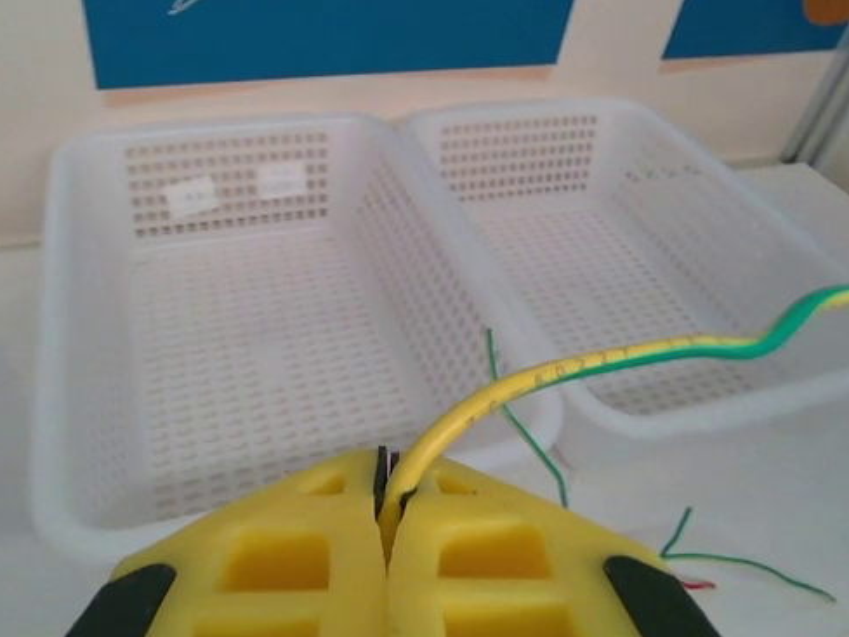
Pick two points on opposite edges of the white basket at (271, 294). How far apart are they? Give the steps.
True size ≈ 28.6 cm
Edges: (39, 372), (458, 209)
Size in pixels = √((458 - 39)² + (372 - 209)²) = 450 px
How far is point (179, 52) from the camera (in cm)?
53.1
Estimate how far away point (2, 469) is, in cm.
41.1
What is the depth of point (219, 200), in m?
0.573
